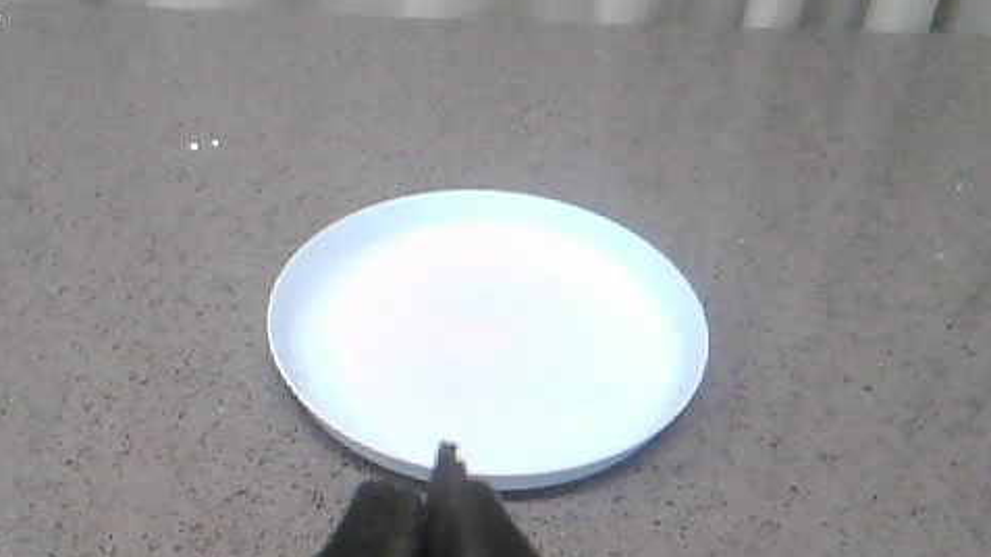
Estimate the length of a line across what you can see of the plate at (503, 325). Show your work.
Actual size ≈ 18.1 cm
Edges: (268, 306), (702, 369)
Apparent size = √((702 − 268)² + (369 − 306)²) = 439 px
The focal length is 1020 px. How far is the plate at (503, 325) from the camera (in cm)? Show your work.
Distance from the camera = focal length × actual size ÷ apparent size = 1020 × 18.1 ÷ 439 = 42.1 cm
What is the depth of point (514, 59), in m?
0.655
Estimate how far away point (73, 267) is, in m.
0.478
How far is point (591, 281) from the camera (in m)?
0.474
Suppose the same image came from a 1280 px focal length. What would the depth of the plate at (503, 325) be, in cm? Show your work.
Distance from the camera = focal length × actual size ÷ apparent size = 1280 × 18.1 ÷ 439 = 52.8 cm
